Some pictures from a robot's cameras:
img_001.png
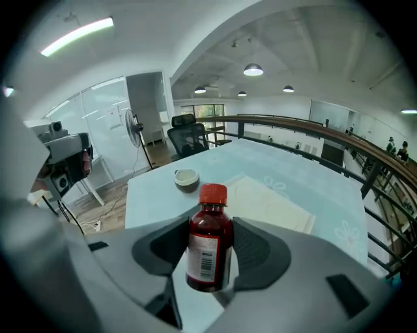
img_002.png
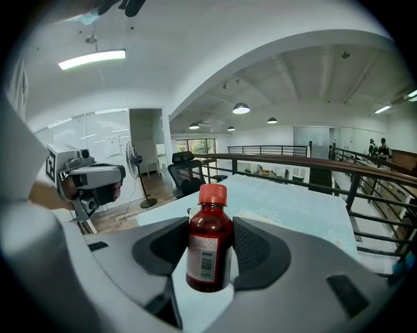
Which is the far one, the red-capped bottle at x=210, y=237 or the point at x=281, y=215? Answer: the point at x=281, y=215
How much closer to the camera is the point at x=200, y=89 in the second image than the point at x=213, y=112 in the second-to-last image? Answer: 480.9cm
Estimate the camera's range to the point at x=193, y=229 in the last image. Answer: approximately 9.0cm
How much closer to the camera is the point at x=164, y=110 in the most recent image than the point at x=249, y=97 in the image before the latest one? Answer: 316.7cm
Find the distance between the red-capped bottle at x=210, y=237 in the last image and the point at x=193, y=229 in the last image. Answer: approximately 1.8cm
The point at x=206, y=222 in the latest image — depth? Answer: approximately 9.0cm
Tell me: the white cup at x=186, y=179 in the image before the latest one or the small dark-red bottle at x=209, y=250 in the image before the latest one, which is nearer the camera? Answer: the small dark-red bottle
